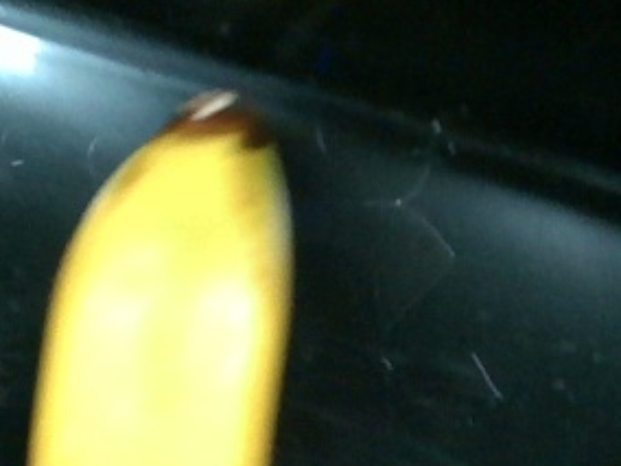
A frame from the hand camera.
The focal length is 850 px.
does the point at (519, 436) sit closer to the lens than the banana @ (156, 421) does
no
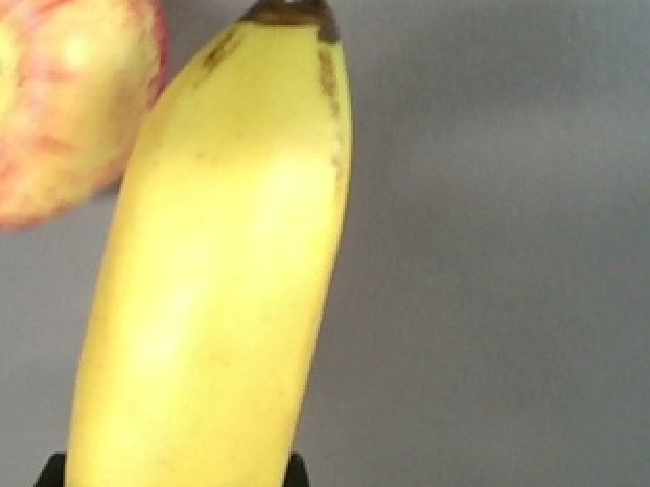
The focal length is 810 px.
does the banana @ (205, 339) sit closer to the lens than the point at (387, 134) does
yes
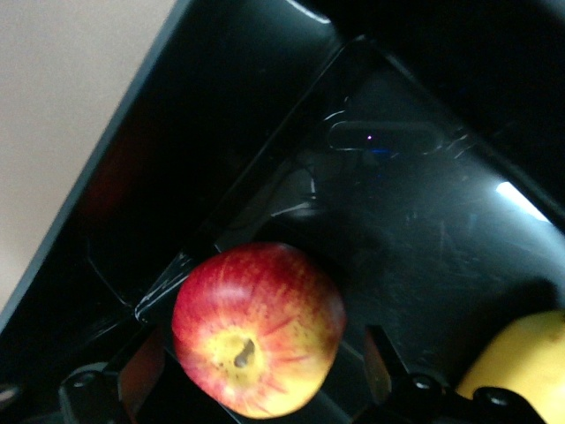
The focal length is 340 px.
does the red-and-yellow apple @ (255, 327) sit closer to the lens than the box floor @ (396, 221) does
yes
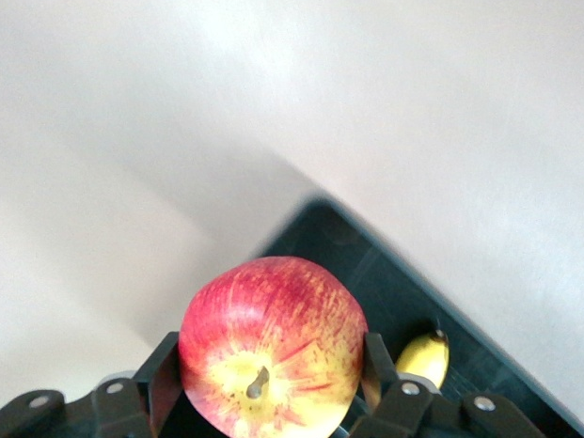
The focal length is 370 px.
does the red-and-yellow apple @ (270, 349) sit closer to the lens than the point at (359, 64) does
yes
